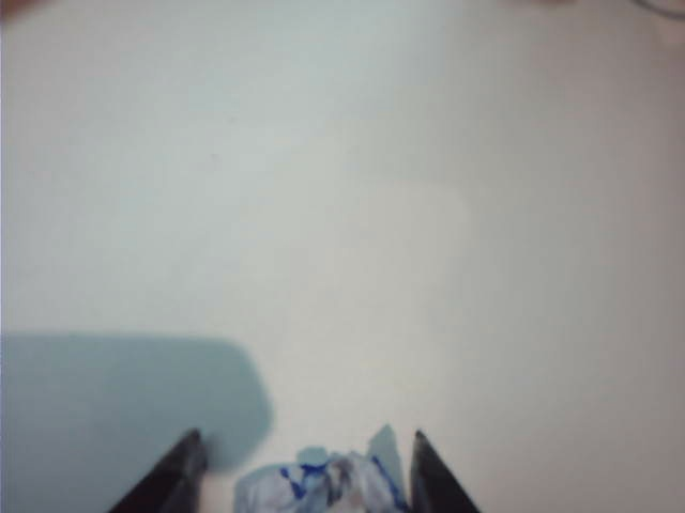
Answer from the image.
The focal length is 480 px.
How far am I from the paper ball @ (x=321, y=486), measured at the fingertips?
1.8 cm

